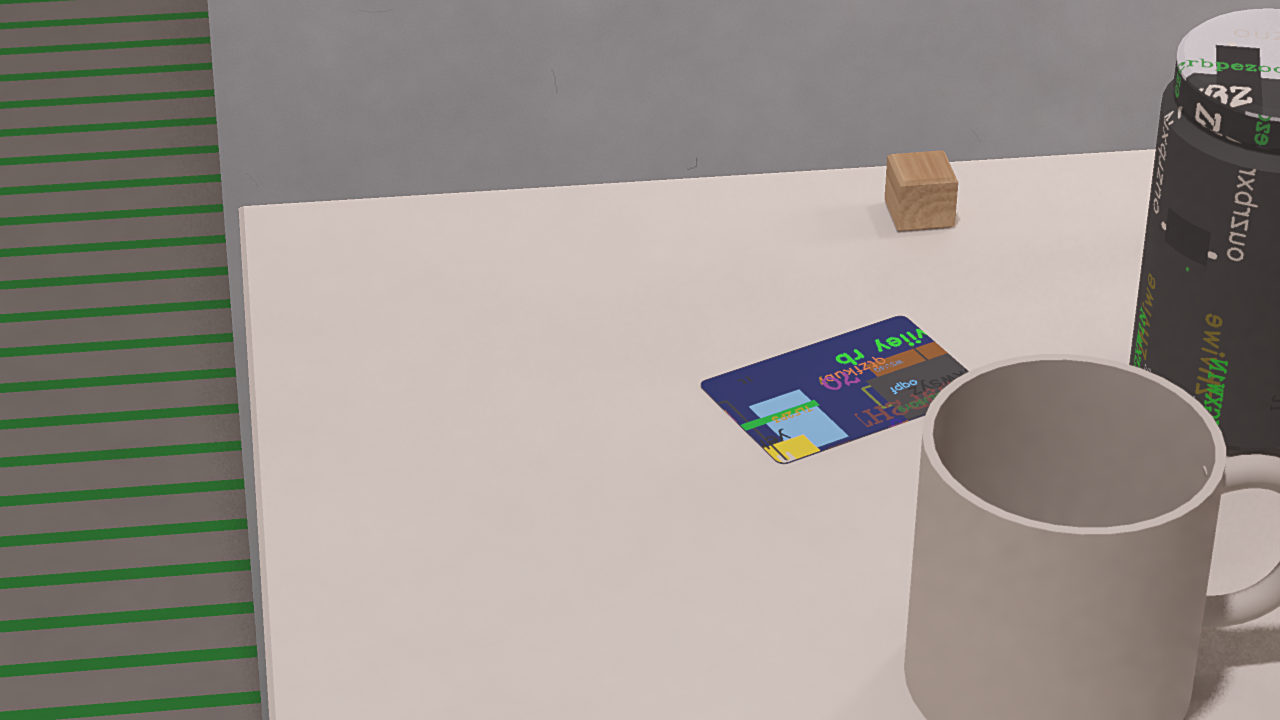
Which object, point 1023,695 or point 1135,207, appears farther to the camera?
point 1135,207

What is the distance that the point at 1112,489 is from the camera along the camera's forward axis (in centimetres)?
97.0

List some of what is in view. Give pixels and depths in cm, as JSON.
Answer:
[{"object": "card", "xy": [836, 388], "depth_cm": 108.7}]

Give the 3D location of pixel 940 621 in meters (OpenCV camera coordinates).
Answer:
(0.088, 0.077, 0.924)

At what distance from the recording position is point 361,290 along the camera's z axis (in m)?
1.134

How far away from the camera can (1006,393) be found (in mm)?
952

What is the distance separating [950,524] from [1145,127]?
0.780 meters

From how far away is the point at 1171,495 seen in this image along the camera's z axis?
37.49 inches

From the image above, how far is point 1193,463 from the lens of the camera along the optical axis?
936mm

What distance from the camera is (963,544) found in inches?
35.46

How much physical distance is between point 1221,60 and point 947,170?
0.173m

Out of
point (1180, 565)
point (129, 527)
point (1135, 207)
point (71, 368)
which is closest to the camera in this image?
point (1180, 565)

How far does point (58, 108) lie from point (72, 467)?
0.515 m

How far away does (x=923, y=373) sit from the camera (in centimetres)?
109.5

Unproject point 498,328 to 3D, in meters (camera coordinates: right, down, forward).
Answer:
(-0.050, -0.011, 1.116)

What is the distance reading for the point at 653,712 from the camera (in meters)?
0.950

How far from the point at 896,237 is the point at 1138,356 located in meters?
0.131

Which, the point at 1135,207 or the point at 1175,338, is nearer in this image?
the point at 1175,338
